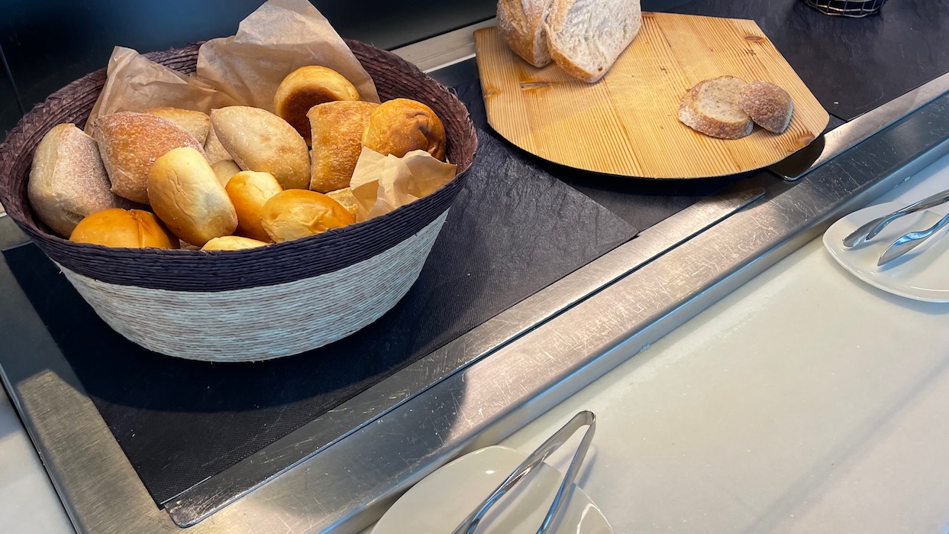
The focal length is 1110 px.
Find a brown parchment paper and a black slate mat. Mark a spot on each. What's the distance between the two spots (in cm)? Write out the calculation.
Brown parchment paper: pixel (234, 63), depth ≈ 103.2 cm
Black slate mat: pixel (298, 388), depth ≈ 89.5 cm
Difference in the image plane ≈ 29.6 cm
Depth difference = 103.2 - 89.5 = 13.7 cm
Distance = sqrt(difference in the image plane^2 + depth difference^2) = sqrt(29.6^2 + 13.7^2) = 32.6 cm
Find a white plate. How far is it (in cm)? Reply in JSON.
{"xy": [928, 262], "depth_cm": 104.2}
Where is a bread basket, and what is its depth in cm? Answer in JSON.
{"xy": [259, 275], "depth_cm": 78.1}
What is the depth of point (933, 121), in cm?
123.0
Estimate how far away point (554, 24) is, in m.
1.233
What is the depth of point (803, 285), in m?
1.041
